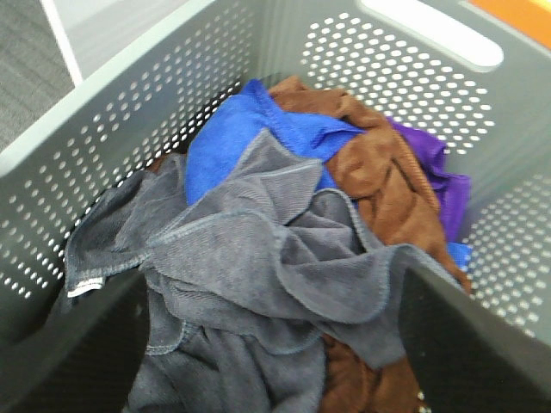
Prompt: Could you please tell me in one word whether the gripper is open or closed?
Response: Open

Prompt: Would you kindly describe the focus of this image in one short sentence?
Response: The fabrics are fairly sharp, while the dark gripper parts at the bottom edge are blurry.

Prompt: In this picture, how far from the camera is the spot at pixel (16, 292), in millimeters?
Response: 255

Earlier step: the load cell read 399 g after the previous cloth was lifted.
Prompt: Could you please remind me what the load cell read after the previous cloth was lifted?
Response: The load cell read 399 g.

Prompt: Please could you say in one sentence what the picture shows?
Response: A dark gripper reaches over a light grey perforated basket holding crumpled grey, brown, blue and purple cloths.

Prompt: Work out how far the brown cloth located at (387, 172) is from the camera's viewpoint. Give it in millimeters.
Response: 348

